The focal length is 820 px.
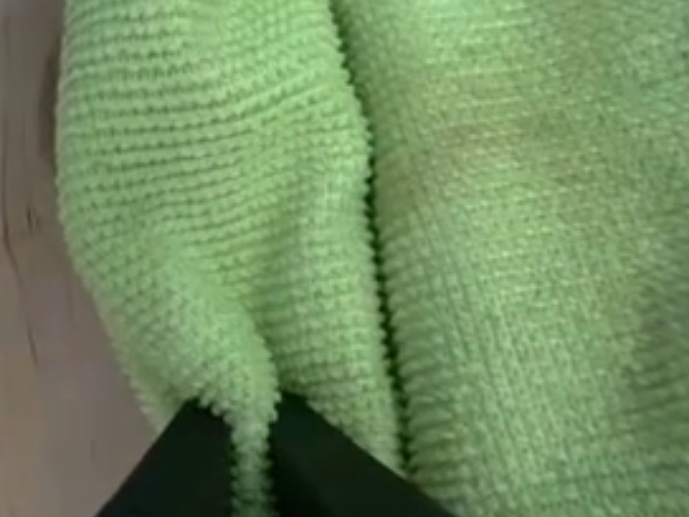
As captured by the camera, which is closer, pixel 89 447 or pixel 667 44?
pixel 667 44

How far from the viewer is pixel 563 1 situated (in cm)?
11.0

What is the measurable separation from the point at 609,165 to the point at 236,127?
0.147 feet

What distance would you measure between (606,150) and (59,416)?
3.55 inches

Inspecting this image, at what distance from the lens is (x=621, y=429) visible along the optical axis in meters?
0.10

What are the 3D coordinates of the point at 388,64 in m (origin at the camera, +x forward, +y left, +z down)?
(0.114, -0.005, -0.026)

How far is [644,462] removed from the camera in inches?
3.81

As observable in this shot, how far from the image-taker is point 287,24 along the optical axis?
11.3 cm

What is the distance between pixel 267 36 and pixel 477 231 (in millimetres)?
37

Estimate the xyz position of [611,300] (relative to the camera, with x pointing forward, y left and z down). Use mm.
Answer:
(102, -30, 5)

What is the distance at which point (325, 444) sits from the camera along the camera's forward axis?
0.294 feet

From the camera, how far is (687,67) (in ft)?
0.34

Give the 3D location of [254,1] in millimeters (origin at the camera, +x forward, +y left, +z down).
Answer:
(112, 12, -35)

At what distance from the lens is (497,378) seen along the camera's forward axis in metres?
0.10

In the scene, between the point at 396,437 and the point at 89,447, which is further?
the point at 89,447

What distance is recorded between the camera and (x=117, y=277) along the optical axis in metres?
0.10

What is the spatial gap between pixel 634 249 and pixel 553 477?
0.091 ft

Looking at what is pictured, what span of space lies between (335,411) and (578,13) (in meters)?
0.06

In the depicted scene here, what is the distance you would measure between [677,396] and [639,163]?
1.06 inches

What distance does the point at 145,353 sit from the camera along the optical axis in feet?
0.33
